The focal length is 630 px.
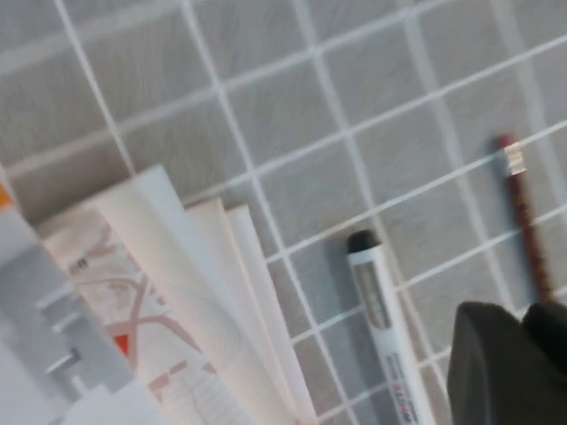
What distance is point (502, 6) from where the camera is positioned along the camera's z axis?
309mm

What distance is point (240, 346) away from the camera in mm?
266

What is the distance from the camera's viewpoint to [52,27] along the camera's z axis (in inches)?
10.22

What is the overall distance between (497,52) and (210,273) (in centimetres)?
17.5

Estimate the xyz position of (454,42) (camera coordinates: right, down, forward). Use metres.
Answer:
(0.081, -0.081, 0.304)

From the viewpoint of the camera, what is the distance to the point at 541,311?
11.1 centimetres

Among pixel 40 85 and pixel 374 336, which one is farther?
pixel 374 336

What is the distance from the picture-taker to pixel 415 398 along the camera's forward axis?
11.72 inches

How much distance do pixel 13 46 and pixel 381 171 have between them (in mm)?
168

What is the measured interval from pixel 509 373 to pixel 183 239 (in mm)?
184

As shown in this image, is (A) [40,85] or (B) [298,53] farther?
(B) [298,53]

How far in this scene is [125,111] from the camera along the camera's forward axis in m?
0.269

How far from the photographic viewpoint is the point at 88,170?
0.266 metres

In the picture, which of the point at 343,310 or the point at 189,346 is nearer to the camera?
the point at 189,346

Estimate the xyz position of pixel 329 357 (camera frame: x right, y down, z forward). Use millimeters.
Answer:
(22, 69, 297)

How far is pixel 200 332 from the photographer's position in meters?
0.259

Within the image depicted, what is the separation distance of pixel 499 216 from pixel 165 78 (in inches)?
6.84

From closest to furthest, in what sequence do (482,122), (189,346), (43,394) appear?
(43,394) → (189,346) → (482,122)

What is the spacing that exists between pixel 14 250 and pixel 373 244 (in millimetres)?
151

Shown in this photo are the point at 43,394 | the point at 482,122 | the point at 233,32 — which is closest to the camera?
the point at 43,394

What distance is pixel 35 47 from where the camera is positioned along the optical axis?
0.258 meters

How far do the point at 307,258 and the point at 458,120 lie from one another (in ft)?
0.325

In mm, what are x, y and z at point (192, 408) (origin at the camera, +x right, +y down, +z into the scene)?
(-36, 77, 247)
